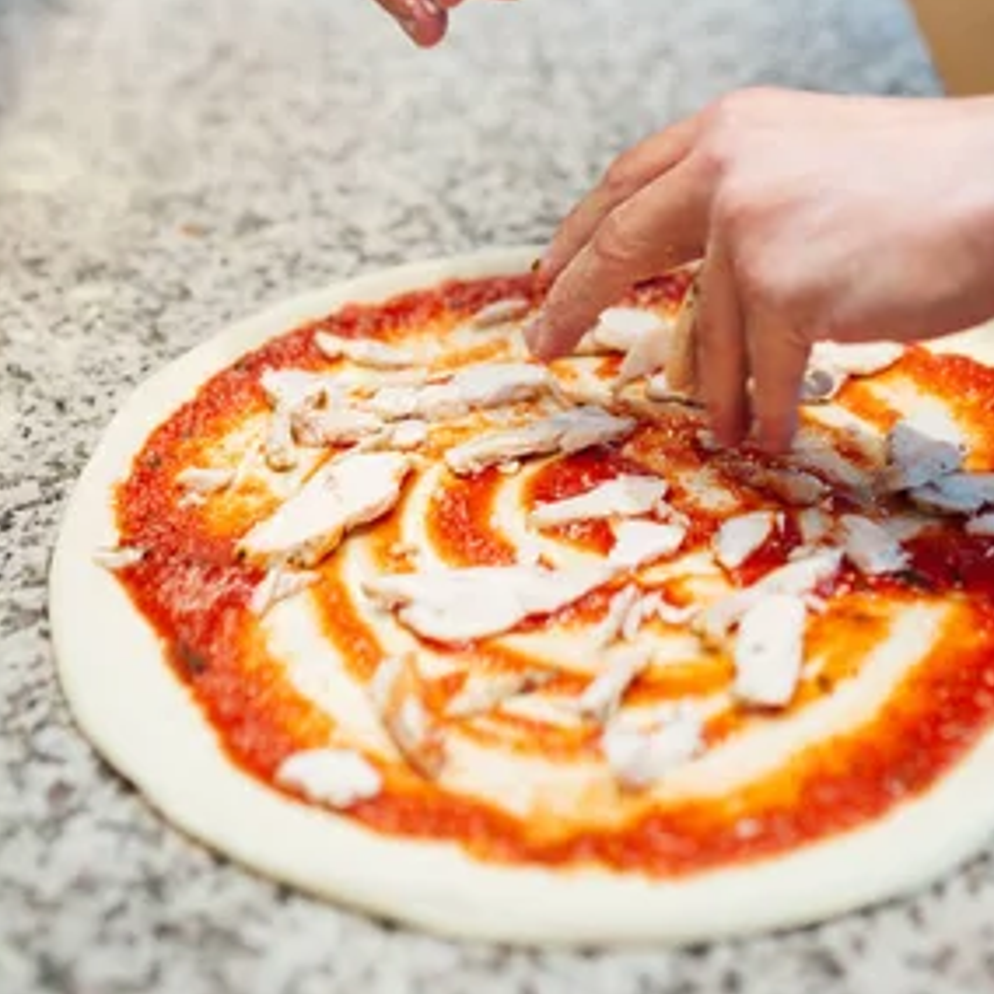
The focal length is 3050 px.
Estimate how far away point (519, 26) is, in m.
1.350
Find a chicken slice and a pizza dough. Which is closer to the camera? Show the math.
Chicken slice: at (481, 596), depth ≈ 92.1 cm
Pizza dough: at (586, 894), depth ≈ 82.8 cm
Compare the depths: 82.8 < 92.1
Answer: pizza dough
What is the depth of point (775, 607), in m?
0.907
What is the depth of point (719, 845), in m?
0.842
